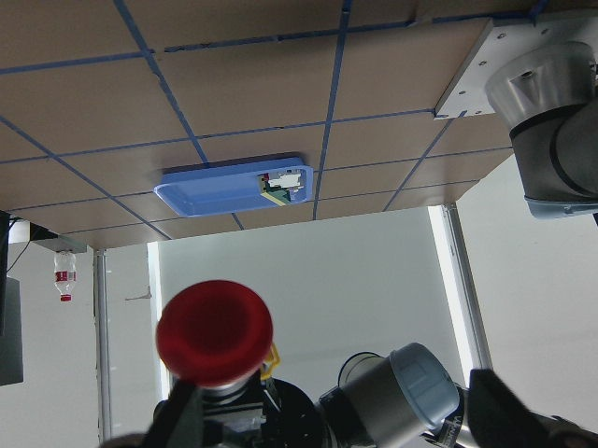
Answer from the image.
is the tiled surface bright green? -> no, the tiles are brownish with dark bluish lines between them.
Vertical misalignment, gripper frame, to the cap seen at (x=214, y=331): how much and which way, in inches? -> 0.8 in up in the wrist view.
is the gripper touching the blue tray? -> no, it's not touching it
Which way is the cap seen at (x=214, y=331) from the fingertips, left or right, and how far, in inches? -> 1.7 in to the left, roughly.
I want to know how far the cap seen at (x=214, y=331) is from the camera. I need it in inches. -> It's about 6.0 in away.
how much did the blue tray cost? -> can't tell from the photo
